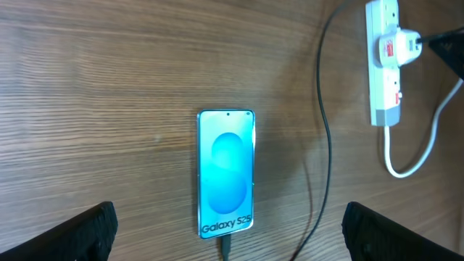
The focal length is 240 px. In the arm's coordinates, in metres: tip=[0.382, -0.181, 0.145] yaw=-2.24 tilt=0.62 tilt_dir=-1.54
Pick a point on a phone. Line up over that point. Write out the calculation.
Phone: pixel (226, 125)
Where the gripper would land: (154, 154)
Offset right in the image ~ 0.075 m
Offset up in the image ~ 0.028 m
Image right, in the arm's axes = (cos(yaw), sin(yaw)) = (cos(-2.24), sin(-2.24)) = (-0.620, -0.784)
Image up, in the arm's axes = (-sin(yaw), cos(yaw)) = (0.784, -0.620)
Move = offset right * image right + offset up * image up = 0.075 * (-0.620, -0.784) + 0.028 * (0.784, -0.620) = (-0.025, -0.076) m
Target = tip + move = (0.382, -0.181) + (-0.025, -0.076) = (0.357, -0.257) m
Distance to move = sqrt((-0.025)**2 + (-0.076)**2) = 0.080 m
Lined up to begin with (within 0.02 m)? 0.080 >= 0.02, so no
